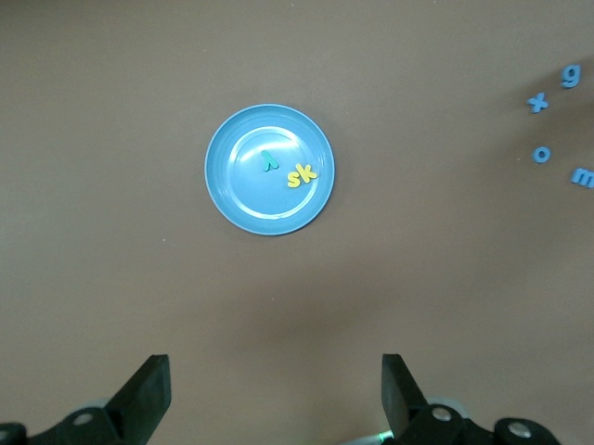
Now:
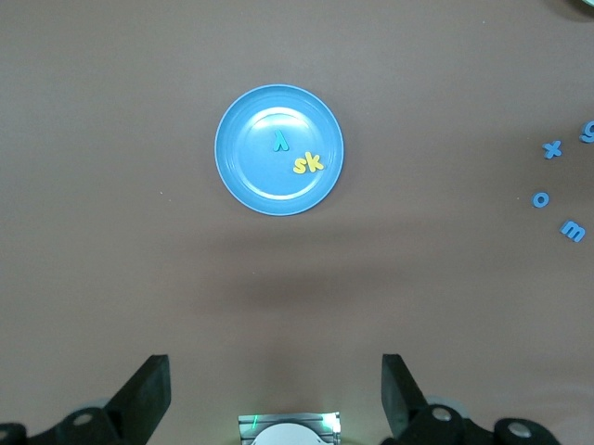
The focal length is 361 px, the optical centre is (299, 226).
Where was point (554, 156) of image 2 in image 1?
[541, 108]
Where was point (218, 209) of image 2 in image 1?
[223, 243]
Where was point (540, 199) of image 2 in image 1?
[541, 154]
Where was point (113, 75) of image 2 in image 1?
[95, 137]
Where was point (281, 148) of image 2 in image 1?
[271, 167]
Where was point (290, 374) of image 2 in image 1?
[335, 397]
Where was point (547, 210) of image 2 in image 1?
[551, 163]
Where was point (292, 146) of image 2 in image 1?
[282, 163]
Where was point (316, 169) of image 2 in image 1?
[310, 179]
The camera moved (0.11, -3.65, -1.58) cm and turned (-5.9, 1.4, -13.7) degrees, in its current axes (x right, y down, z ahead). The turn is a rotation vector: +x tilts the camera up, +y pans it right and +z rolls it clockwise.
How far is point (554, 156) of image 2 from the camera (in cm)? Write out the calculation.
Same point in image 1: (541, 108)
Lens distortion: small
Corrected for the turn = (541, 108) rotated by (5.9, -1.4, 13.7) degrees = (561, 130)
Shift in y = 130 − 156 = -26 px
Pixels from centre = 130 − 226 = -96 px
Depth = (focal length × move down − pixels from centre × move ahead) / shift = (361 × (-3.65) − (-96) × (-1.58)) / (-26) = (-1317.65 − 151.68) / (-26) = -1469.33 / (-26) = 56.5 cm
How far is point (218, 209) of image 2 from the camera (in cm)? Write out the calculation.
Same point in image 1: (223, 243)
Lens distortion: small
Corrected for the turn = (223, 243) rotated by (5.9, -1.4, 13.7) degrees = (216, 186)
Shift in y = 186 − 209 = -23 px
Pixels from centre = 186 − 226 = -40 px
Depth = (focal length × move down − pixels from centre × move ahead) / shift = (361 × (-3.65) − (-40) × (-1.58)) / (-23) = (-1317.65 − 63.2) / (-23) = -1380.85 / (-23) = 60.0 cm
